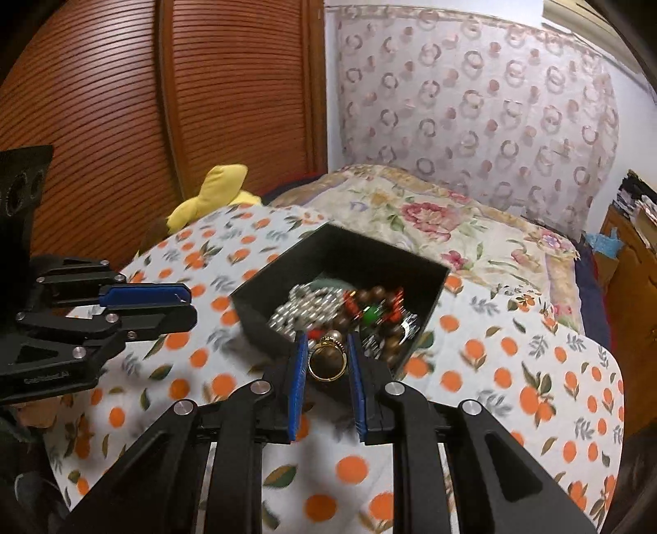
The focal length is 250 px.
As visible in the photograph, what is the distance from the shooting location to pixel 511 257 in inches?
30.35

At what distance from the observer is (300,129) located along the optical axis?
3.564ft

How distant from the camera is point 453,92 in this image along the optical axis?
4.214 ft

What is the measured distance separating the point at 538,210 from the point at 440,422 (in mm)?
2124

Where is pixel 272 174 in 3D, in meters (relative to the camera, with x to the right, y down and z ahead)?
(-0.247, -0.464, 1.064)

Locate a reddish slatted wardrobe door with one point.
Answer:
(102, 102)

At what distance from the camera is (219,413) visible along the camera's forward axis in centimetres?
6.8

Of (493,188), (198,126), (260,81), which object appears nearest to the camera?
(198,126)

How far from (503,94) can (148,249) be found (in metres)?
2.112

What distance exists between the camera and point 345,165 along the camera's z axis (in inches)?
86.06

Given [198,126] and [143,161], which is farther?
[198,126]

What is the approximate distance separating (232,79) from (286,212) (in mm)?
736

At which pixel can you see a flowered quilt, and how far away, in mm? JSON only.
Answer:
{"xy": [431, 213], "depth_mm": 1004}

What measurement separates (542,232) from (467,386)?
4.058ft

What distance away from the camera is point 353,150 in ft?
6.732

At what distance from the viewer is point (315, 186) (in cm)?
108.1

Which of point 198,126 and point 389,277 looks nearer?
point 389,277

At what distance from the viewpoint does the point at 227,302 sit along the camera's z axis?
9.80 inches

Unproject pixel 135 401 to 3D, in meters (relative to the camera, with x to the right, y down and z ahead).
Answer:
(-0.171, 0.111, 0.157)
